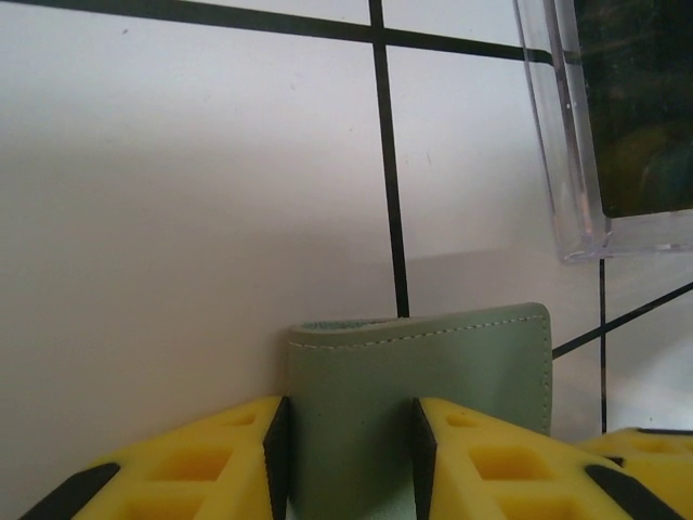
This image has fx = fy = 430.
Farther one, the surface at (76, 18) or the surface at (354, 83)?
surface at (354, 83)
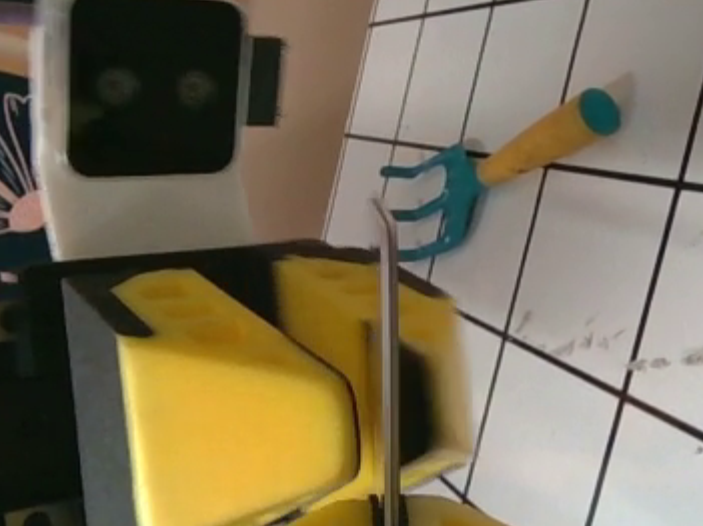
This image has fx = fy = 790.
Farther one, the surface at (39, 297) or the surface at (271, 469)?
surface at (39, 297)
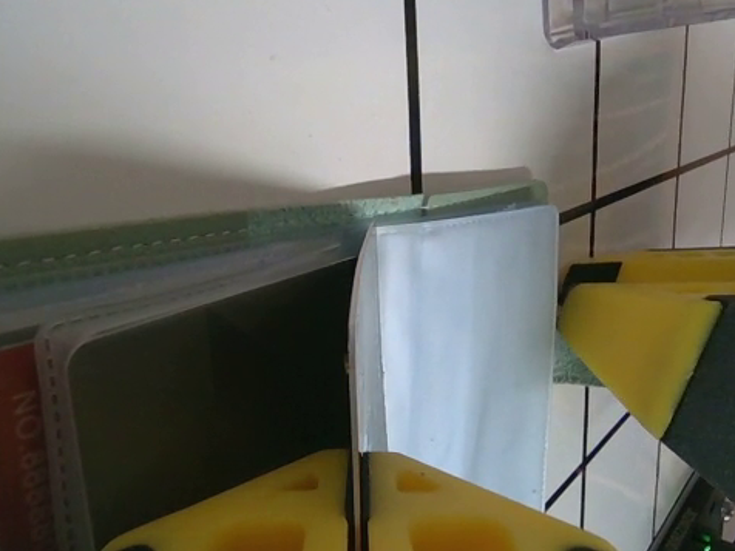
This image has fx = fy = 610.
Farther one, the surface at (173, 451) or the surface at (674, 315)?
surface at (674, 315)
